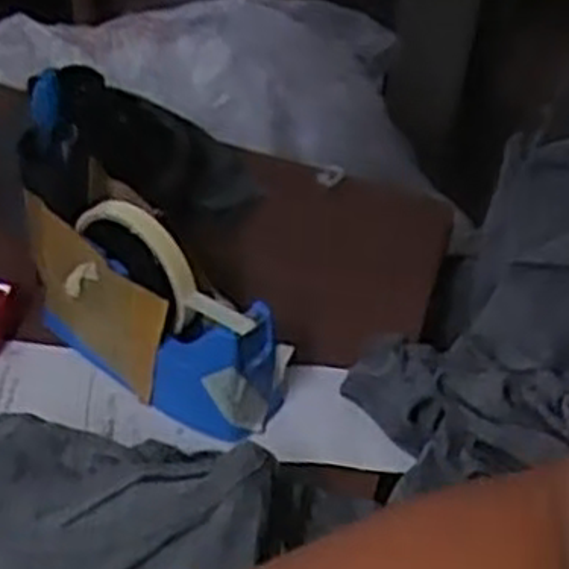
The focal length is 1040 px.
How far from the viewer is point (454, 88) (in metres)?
1.592

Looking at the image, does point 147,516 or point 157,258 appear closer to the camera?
point 147,516

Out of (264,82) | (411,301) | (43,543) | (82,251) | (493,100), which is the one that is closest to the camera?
(43,543)

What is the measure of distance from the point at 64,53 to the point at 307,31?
235 millimetres

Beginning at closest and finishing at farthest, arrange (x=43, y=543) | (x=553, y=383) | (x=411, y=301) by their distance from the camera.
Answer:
1. (x=43, y=543)
2. (x=553, y=383)
3. (x=411, y=301)

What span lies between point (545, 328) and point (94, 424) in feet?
0.879

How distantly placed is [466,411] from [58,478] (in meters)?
0.208

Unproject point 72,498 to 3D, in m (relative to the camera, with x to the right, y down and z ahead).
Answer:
(-0.098, 0.099, 0.477)

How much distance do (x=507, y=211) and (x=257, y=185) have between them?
0.189m

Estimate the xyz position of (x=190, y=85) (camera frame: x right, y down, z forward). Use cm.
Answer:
(-8.1, -17.0, 93.0)

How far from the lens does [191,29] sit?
0.993 metres

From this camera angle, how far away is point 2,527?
1.519 feet

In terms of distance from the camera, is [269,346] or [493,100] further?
[493,100]

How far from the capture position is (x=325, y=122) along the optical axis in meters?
0.967

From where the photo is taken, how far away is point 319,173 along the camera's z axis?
0.801 meters

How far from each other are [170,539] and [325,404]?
0.207m

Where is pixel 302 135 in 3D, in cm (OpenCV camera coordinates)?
(1.7, -13.2, 96.2)

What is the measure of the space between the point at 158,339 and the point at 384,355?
143 mm

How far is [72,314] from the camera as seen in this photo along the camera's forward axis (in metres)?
0.642

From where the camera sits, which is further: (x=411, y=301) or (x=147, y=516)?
(x=411, y=301)

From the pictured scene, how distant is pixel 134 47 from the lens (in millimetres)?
972

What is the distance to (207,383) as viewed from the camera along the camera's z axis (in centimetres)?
59.1

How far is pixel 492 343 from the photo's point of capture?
56.6 cm
